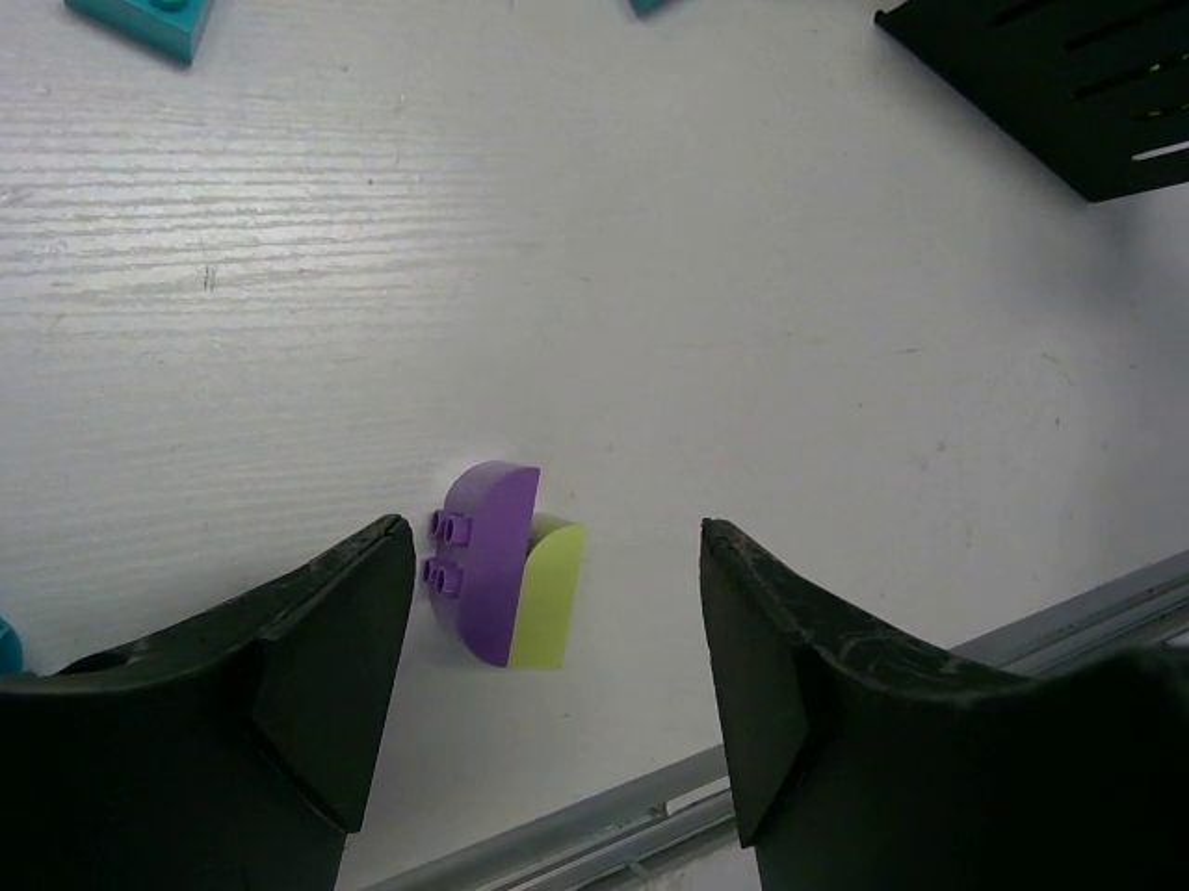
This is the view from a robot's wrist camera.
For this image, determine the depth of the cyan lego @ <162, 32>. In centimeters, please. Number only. 19.3
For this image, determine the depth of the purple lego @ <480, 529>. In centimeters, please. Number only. 22.2
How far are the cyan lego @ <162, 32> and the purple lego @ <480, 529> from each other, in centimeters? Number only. 16.1
